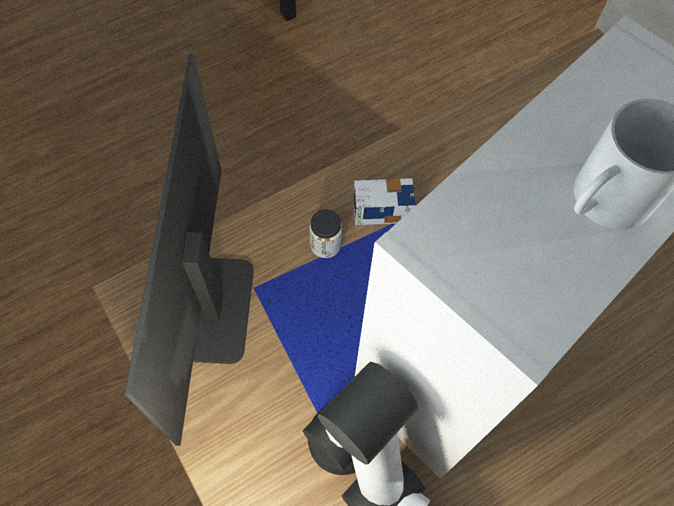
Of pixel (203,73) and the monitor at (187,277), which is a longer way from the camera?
Probably pixel (203,73).
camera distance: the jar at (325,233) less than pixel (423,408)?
no
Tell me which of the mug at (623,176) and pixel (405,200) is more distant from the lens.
Pixel (405,200) is further away.
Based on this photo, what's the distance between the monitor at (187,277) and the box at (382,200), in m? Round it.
I get 0.4 metres.
